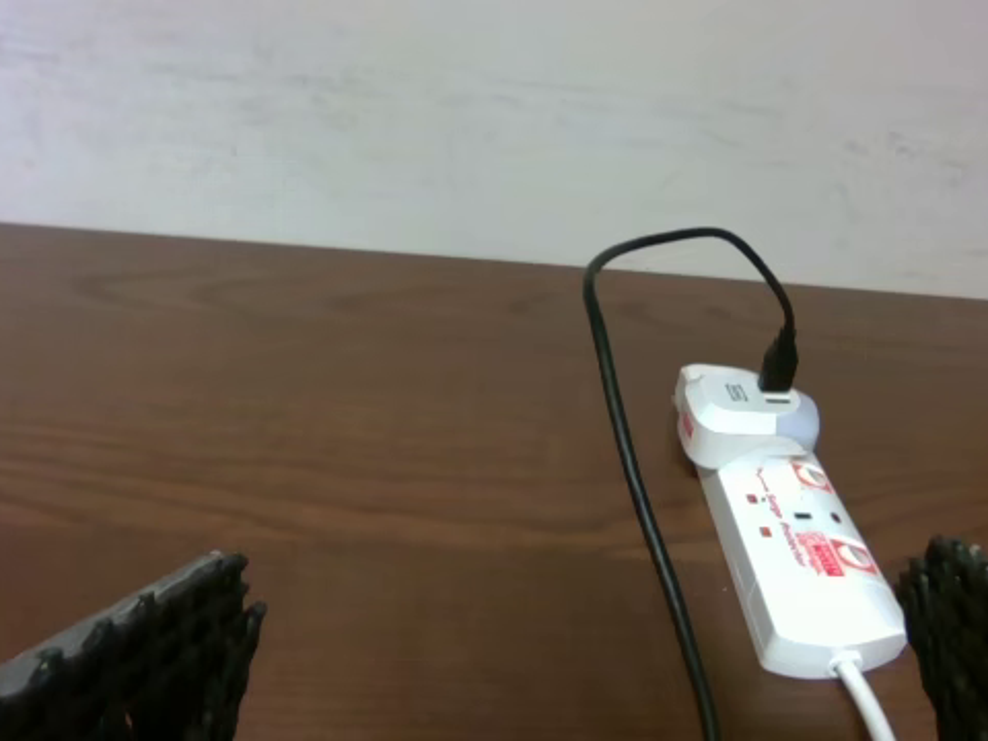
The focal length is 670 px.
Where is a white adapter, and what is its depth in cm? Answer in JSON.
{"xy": [820, 606], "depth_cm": 27.0}
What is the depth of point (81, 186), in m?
0.562
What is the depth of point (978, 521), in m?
0.361
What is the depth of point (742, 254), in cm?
59.7
